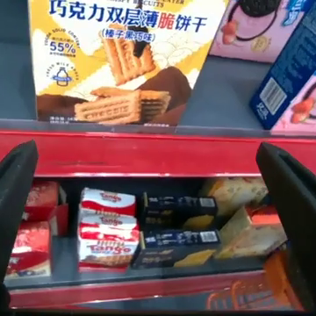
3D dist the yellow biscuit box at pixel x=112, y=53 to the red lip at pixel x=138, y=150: 93 mm.
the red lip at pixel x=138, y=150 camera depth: 254 mm.
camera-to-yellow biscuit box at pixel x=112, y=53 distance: 186 mm.
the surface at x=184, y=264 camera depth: 592 mm.
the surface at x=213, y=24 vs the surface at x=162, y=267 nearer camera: The surface at x=213, y=24.
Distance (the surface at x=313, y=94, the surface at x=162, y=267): 447 mm.
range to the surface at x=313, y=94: 260 mm.
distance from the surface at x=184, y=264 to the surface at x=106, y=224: 207 mm.
